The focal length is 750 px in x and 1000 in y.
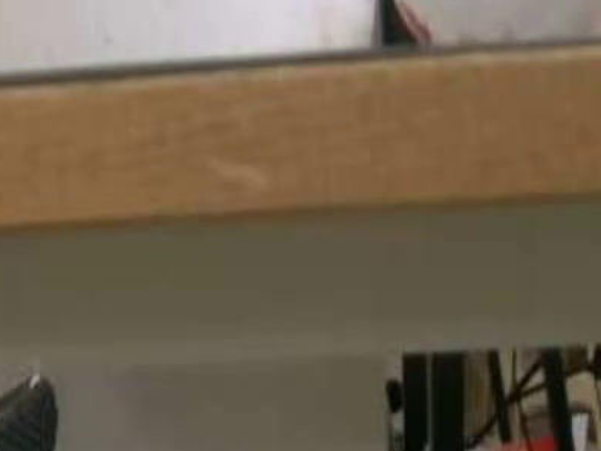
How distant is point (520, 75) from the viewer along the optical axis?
0.477 ft

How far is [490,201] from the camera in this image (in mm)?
148

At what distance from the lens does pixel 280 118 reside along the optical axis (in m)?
0.149

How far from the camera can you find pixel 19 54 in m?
0.254

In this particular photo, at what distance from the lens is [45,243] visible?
163mm

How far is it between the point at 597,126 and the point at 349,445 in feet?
2.380

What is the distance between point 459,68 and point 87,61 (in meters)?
0.147

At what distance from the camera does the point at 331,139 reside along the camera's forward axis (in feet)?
0.489

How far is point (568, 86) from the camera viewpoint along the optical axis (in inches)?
5.71

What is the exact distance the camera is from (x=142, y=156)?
0.497 feet

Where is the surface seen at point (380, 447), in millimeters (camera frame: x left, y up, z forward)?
(-91, -191, 840)

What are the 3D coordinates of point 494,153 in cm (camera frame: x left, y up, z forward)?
(-3.8, 1.0, 14.7)

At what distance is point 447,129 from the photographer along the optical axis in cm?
14.7

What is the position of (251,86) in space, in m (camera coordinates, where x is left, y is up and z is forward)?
(0.010, 0.020, 0.149)

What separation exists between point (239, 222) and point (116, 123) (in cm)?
2.9
